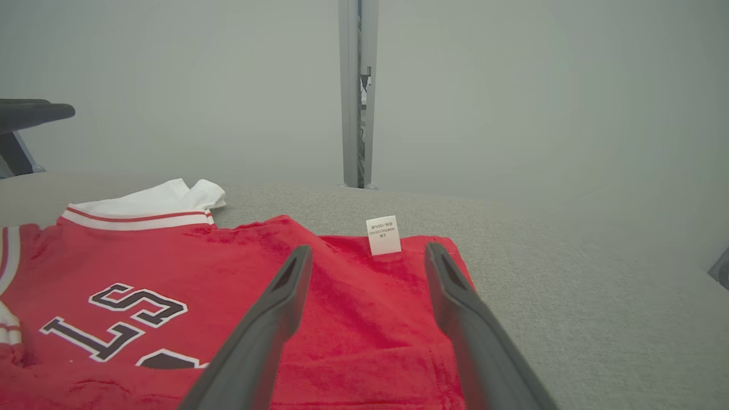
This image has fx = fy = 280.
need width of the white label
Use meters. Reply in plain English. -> Around 0.025m across.
